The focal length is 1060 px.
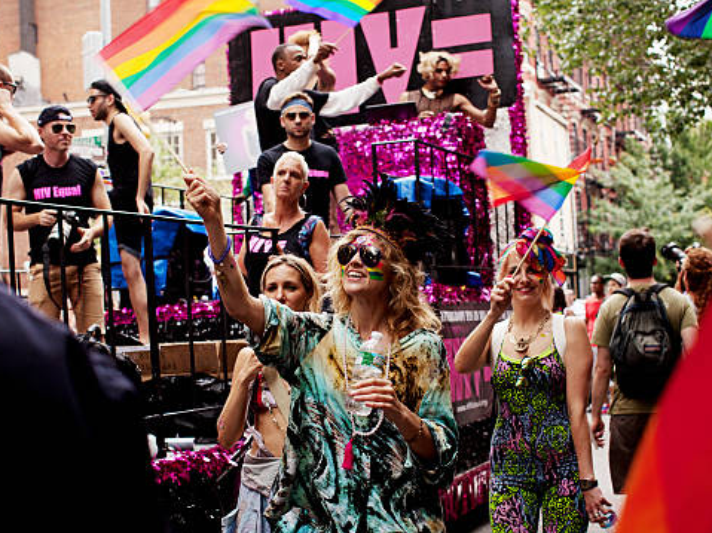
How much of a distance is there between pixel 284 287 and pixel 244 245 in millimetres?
2114

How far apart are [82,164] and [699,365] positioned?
23.2 ft

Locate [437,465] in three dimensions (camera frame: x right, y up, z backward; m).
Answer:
(0.31, -0.76, -4.03)

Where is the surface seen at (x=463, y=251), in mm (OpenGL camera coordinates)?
(1001, 139, -9933)

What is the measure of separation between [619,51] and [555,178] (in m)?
14.3

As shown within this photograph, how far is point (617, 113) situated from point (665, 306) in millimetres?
15171

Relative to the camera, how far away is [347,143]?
1249cm

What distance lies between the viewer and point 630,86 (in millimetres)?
20520

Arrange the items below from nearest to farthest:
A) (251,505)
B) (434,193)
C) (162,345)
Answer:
(251,505) → (162,345) → (434,193)

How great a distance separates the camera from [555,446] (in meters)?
5.18

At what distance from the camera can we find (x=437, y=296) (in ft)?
28.3

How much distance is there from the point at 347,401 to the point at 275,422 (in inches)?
39.8

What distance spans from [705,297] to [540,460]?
223 cm

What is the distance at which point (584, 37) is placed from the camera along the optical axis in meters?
20.7

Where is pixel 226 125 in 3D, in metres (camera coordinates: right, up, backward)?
(-1.68, 1.84, -13.85)

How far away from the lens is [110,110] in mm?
8087

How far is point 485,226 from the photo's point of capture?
10966 mm

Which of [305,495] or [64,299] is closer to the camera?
[305,495]

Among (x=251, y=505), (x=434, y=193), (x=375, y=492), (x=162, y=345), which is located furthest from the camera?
(x=434, y=193)

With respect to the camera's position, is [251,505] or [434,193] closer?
[251,505]

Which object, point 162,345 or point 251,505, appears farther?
point 162,345

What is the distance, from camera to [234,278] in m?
3.97

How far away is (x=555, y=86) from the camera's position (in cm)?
4575
